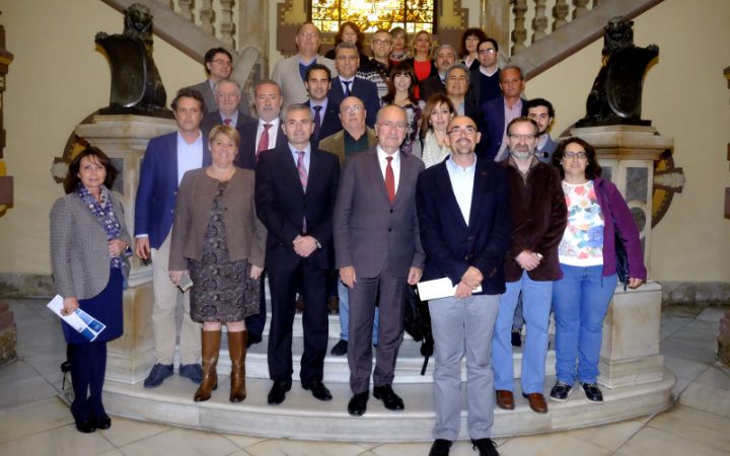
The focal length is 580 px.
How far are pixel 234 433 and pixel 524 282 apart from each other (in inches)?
74.3

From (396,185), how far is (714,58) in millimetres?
5059

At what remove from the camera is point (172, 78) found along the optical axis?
623 cm

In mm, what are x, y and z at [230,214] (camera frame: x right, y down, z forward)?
(-757, -77, 3287)

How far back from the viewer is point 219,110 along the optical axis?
13.0 ft

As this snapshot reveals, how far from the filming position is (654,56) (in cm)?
381

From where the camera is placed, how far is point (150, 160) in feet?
11.6

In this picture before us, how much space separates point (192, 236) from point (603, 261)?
2380 mm

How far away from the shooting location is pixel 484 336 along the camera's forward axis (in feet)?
9.83

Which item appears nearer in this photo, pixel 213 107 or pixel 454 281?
pixel 454 281

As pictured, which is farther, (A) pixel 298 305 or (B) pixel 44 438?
(A) pixel 298 305

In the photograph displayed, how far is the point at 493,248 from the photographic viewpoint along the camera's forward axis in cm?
298

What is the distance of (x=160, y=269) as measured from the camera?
11.8 ft

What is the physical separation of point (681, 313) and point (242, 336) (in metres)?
5.10

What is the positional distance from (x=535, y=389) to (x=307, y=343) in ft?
4.50

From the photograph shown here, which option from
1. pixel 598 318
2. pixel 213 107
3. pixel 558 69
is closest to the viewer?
pixel 598 318

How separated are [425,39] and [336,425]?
10.9ft

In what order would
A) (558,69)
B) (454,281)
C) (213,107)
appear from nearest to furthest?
1. (454,281)
2. (213,107)
3. (558,69)

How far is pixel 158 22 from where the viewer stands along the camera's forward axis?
19.6 ft

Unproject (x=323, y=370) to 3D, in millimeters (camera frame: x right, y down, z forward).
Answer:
(-266, 923, 3777)

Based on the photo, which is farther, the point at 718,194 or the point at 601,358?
the point at 718,194

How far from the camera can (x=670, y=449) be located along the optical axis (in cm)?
330

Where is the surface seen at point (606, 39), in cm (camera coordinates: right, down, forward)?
(162, -126, 390)
